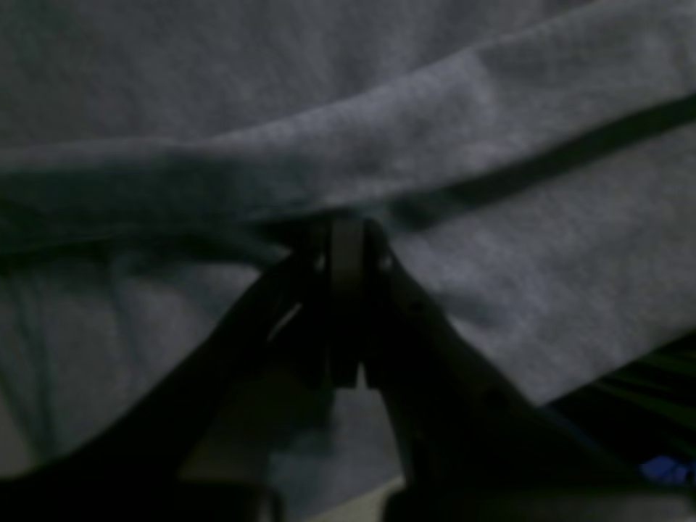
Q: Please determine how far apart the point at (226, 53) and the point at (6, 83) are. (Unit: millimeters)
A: Somewhere around 65 millimeters.
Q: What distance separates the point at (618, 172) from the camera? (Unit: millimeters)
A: 135 millimeters.
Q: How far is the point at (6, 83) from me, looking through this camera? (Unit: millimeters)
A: It's roughly 115 millimeters from the lens.
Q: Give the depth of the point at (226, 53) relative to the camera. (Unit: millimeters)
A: 122 millimeters from the camera.
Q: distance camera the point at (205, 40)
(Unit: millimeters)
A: The point at (205, 40) sits about 120 millimeters away.
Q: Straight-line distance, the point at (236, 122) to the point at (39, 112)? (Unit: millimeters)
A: Best guess: 58 millimeters.
